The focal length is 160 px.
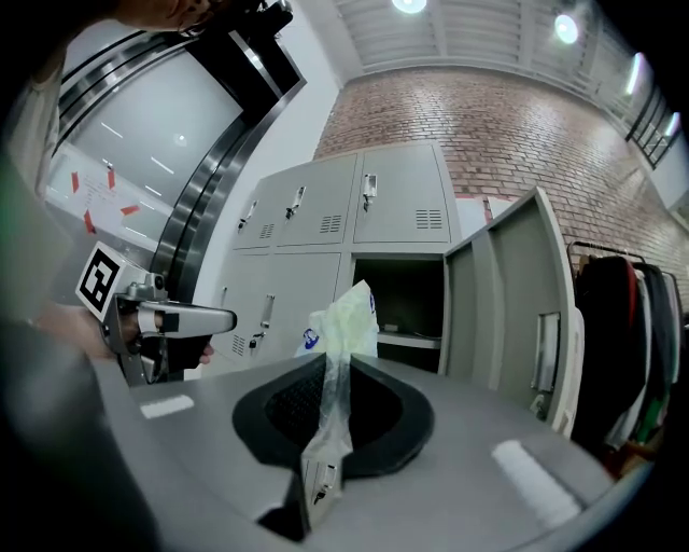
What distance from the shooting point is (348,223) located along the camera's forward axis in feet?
1.61

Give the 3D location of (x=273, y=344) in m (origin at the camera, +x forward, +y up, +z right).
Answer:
(0.452, -0.216, -0.216)

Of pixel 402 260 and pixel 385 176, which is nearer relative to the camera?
pixel 402 260

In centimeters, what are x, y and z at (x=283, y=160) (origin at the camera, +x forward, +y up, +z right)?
(97.4, 80.3, -43.1)

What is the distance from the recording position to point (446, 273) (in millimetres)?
355

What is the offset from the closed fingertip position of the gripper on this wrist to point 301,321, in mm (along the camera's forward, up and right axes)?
(337, -84, -114)

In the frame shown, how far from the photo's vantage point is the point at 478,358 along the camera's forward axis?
0.20 meters

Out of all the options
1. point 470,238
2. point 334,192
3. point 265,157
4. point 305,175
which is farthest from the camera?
point 265,157

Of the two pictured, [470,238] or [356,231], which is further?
[356,231]

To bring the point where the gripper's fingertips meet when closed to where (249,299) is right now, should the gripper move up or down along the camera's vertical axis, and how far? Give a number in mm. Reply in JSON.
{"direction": "down", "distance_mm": 40}

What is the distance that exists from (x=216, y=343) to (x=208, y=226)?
0.51 metres

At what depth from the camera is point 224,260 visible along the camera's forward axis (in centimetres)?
67.2

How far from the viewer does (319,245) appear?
1.647 ft

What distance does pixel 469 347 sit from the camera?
24.3 cm

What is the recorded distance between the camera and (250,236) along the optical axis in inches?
25.41

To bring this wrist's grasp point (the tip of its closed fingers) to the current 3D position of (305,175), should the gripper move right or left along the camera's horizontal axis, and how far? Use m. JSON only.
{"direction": "left", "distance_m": 0.167}

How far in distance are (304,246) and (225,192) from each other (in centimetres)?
55.4

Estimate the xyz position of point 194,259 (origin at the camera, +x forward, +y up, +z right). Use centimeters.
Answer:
(53.8, 6.1, -63.1)

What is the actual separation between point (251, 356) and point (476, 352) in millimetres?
609

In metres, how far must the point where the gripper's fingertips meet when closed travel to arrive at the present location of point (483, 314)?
0.26

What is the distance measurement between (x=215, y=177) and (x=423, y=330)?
1224 millimetres

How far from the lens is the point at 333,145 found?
129.4 centimetres

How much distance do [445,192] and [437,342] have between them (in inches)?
16.58

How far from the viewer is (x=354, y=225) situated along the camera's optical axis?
48.0 centimetres

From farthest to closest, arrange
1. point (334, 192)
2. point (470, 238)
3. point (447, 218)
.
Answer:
point (334, 192), point (447, 218), point (470, 238)

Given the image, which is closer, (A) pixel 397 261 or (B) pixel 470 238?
(B) pixel 470 238

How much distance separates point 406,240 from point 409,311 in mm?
329
